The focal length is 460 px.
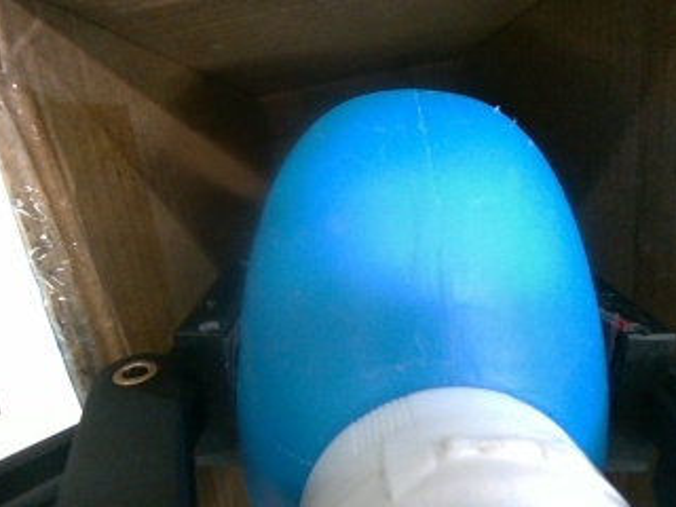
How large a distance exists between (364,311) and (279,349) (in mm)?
14

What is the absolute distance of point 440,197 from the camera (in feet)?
0.217

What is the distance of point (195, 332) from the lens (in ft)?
0.234

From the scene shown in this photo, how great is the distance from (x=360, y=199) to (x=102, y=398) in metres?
0.044

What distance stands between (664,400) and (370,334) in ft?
0.153

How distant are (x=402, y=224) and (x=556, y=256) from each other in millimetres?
25

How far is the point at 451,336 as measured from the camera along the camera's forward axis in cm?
6.2

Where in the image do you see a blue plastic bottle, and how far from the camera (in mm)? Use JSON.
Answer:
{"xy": [421, 286], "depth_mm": 63}

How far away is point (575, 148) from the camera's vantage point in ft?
0.373

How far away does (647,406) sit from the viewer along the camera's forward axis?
7.0 centimetres

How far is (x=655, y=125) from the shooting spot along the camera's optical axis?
0.272 ft

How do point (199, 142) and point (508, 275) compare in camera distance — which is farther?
point (199, 142)

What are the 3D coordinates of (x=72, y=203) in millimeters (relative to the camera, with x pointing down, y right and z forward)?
(-7, -38, 68)

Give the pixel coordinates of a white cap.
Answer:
(459,453)

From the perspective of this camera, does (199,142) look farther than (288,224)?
Yes

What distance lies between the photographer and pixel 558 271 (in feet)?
0.222

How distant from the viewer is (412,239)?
0.064 meters

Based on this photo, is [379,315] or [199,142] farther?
[199,142]

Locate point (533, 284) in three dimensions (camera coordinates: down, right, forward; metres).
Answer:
(0.004, 0.029, 0.066)
